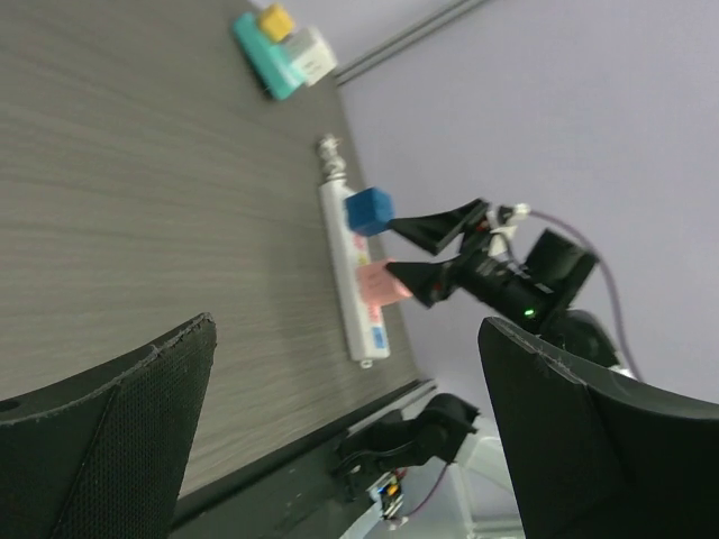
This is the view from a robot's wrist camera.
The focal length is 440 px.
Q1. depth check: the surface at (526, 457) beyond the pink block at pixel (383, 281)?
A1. No.

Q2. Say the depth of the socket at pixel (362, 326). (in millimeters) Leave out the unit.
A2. 663

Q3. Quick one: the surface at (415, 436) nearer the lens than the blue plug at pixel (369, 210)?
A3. Yes.

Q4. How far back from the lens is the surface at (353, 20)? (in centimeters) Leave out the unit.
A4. 89.2

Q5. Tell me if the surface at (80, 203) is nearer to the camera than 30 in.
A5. Yes.

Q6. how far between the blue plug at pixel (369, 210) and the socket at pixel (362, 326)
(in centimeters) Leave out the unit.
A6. 18.9

